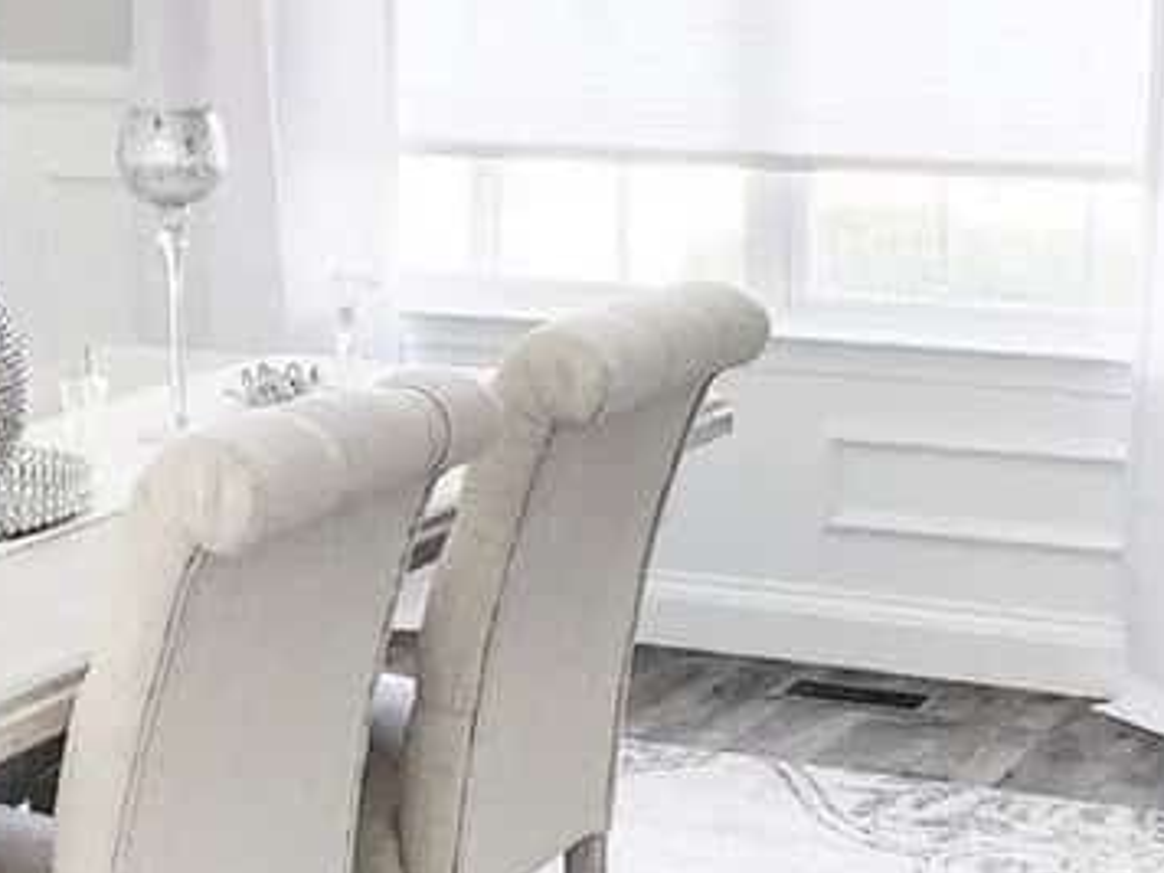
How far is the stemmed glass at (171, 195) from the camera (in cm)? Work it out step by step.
Edge pixels: (177, 106), (177, 425)
Real size ≈ 35.5 cm
Apparent size = 425 - 106 = 319 px
Focal length ≈ 3140 px
Distance from the camera = focal length · real size / apparent size = 3140 · 35.5 / 319 = 349.4 cm
